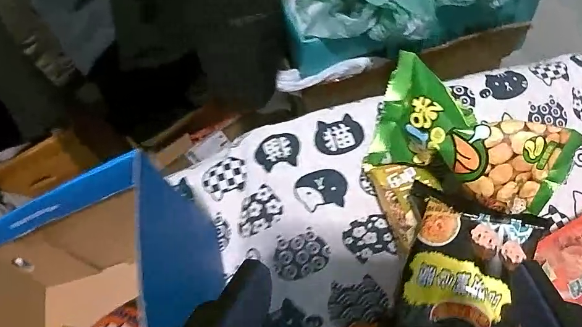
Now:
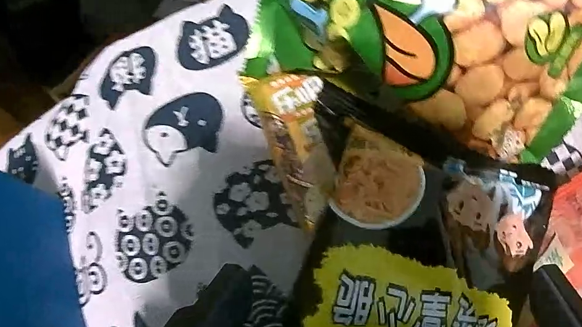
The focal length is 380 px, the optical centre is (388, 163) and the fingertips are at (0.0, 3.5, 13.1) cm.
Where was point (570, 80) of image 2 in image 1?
[549, 171]
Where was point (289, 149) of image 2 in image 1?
[398, 207]
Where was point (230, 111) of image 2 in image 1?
[351, 183]
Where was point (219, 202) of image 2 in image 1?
[346, 236]
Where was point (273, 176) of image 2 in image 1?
[380, 224]
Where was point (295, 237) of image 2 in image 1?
[393, 259]
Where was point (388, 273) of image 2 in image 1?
[442, 264]
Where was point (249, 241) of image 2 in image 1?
[365, 260]
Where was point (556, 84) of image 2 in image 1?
[541, 173]
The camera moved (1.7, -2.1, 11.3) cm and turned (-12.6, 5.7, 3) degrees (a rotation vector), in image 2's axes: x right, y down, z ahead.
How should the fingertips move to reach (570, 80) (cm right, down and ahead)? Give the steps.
Same point in image 1: (549, 171)
Lens distortion: large, but it mostly cancels out here
Without the rotation = (549, 171) rotated by (12.6, -5.7, -3) degrees = (507, 80)
Parallax in x = 507 - 570 = -63 px
Pixels from centre = 507 - 388 = 119 px
Depth = (focal length × move right - pixels from centre × move ahead) / parallax = (380 × 1.7 - 119 × 11.3) / (-63) = (646 - 1344.7) / (-63) = -698.7 / (-63) = 11.1 cm
Right of the camera ≈ 6.0 cm
Down from the camera ≈ -2.7 cm
Offset = (right, down, depth) - fingertips = (6.0, -2.7, 11.1) - (0.0, 3.5, 13.1) = (6.0, -6.2, -2.0) cm
Between the fingers? no
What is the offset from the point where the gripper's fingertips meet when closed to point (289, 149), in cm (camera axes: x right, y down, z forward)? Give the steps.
Same point in image 1: (398, 207)
Lens distortion: small
Without the rotation = (398, 207) rotated by (12.6, -5.7, -3) degrees = (360, 123)
Parallax in x = 360 - 289 = 71 px
Pixels from centre = 360 - 388 = -28 px
Depth = (focal length × move right - pixels from centre × move ahead) / parallax = (380 × 1.7 - (-28) × 11.3) / 71 = (646 - (-316.4)) / 71 = 962.4 / 71 = 13.6 cm
Right of the camera = (x - centre x) × depth / focal length = (289 - 388) × 13.6 / 380 = -3.5 cm
Down from the camera = (y - centre y) × depth / focal length = (149 - 163) × 13.6 / 380 = -0.5 cm
Offset = (right, down, depth) - fingertips = (-3.5, -0.5, 13.6) - (0.0, 3.5, 13.1) = (-3.5, -4.0, 0.5) cm
Between the fingers? no
